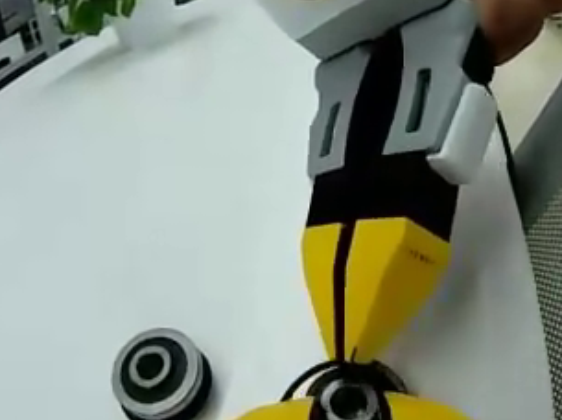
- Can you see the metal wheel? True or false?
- True
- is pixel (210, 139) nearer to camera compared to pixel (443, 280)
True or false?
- False
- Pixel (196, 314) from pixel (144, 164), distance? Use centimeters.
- Roughly 17.2 cm in a straight line.
